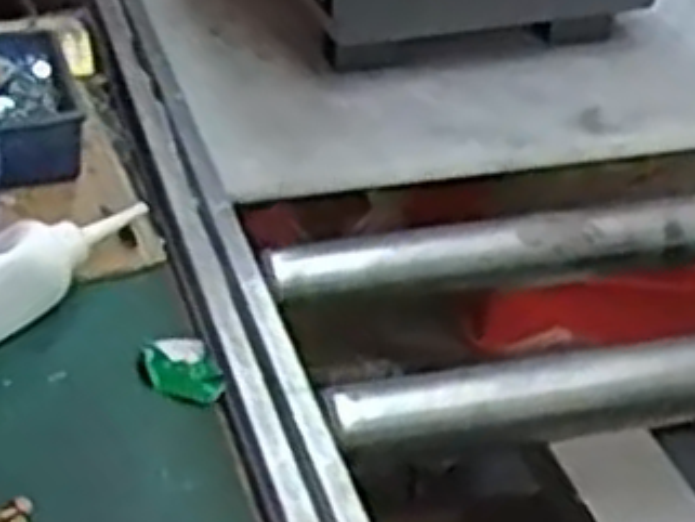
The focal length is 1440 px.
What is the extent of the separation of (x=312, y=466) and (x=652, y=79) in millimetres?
533

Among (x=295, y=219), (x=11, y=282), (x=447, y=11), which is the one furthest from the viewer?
(x=447, y=11)

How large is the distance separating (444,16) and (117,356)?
0.46 meters

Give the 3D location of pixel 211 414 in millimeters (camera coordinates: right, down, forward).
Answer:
(-73, 82, 772)

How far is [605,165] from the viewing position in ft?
3.62

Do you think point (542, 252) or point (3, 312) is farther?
point (542, 252)

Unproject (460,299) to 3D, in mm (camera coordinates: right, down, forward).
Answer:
(91, 32, 1195)

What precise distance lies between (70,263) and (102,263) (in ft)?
0.07

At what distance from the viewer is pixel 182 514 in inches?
28.08

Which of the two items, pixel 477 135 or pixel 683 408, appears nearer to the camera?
pixel 683 408

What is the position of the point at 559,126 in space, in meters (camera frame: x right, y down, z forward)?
(0.158, -0.101, 1.108)

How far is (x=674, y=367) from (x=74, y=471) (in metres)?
0.36

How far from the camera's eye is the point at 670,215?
1021 mm

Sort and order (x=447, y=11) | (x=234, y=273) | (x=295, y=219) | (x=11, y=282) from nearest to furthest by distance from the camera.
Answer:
(x=11, y=282), (x=234, y=273), (x=295, y=219), (x=447, y=11)

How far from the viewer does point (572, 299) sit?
1212 mm

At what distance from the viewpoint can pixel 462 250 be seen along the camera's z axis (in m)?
0.98

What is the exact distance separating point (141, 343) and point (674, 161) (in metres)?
0.48

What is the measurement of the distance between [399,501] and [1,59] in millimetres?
567

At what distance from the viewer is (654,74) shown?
3.814 feet

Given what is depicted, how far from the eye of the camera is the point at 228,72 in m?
1.19

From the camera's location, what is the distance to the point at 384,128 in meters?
1.09

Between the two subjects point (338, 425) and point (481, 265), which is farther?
point (481, 265)

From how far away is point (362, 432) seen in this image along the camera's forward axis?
83.7cm
